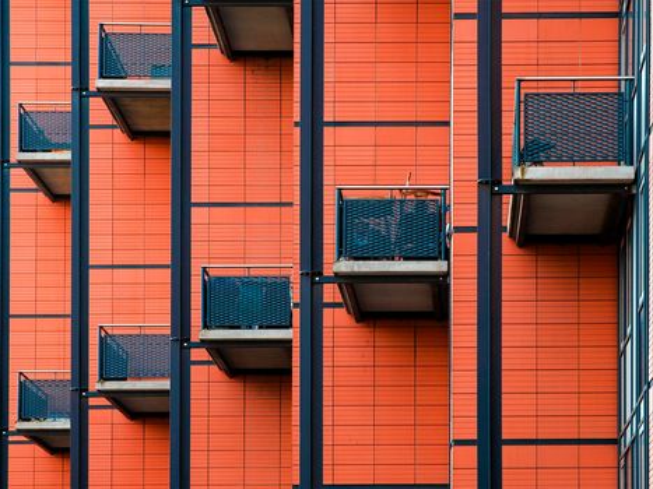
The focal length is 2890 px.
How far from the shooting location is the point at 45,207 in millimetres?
56614

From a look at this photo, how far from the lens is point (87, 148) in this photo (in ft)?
171

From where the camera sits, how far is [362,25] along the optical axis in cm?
4409

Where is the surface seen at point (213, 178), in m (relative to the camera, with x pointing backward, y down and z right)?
(-47.94, -1.10, -1.88)

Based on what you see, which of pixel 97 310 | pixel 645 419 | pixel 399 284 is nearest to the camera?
pixel 645 419

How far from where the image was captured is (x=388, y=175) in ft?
144

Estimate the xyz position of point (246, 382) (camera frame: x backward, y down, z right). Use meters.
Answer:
(-48.54, 2.31, -1.34)

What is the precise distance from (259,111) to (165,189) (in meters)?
4.29

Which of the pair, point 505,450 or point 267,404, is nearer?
point 505,450

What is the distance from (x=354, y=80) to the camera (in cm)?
4397

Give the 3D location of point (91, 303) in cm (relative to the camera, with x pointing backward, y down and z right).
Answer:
(-5167, 106, -420)

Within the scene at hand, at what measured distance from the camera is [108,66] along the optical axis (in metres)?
50.7

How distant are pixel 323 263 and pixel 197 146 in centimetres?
538

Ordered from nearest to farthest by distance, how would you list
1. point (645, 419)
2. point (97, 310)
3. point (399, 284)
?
point (645, 419) < point (399, 284) < point (97, 310)

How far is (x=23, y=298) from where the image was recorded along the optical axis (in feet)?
183

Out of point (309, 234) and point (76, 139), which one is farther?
point (76, 139)

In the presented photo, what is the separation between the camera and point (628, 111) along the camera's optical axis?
1509 inches

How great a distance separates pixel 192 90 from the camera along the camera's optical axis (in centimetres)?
4823

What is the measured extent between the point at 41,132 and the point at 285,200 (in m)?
8.62

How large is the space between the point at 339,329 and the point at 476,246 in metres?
4.22

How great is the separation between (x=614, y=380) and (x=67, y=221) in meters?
19.2

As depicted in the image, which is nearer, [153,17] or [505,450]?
[505,450]

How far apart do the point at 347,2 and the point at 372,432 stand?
6580 mm
